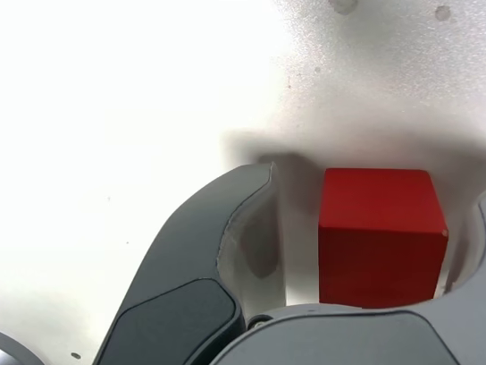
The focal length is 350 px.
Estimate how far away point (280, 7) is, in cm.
11.5
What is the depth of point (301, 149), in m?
0.143
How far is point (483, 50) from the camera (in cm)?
11.0
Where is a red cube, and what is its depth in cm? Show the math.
Pixel: (381, 229)
Endpoints: (319, 238), (447, 238)
Size in pixels = 447 - 319 = 128 px
Physical size: about 3.9 cm
Distance = focal length * physical size / size in pixels = 350 * 3.9 / 128 = 10.7 cm
